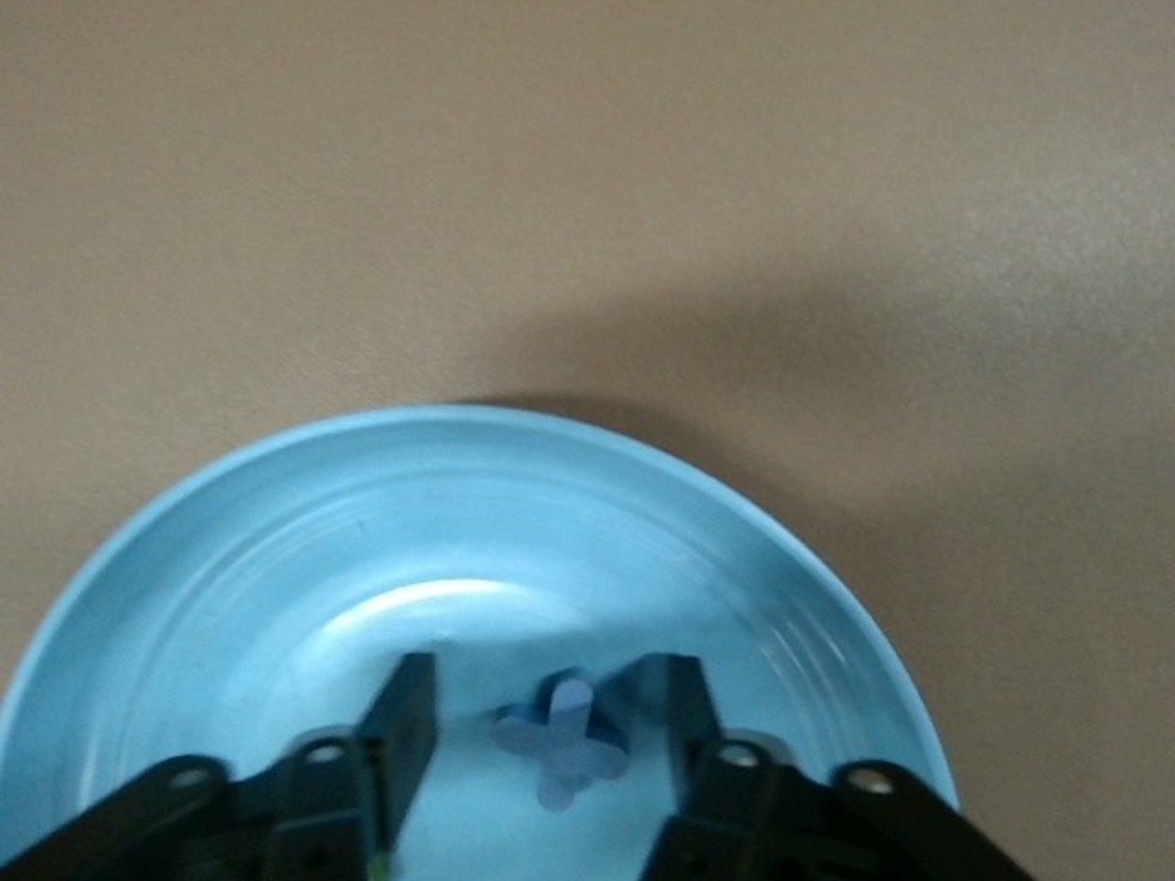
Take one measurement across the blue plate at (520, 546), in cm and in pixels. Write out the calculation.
True span ~ 16.8 cm
Opposite edges: (33, 643), (885, 643)
Apparent span = 885 - 33 = 852 px
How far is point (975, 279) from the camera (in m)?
0.153
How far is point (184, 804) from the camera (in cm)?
10.1
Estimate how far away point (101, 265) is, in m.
0.166
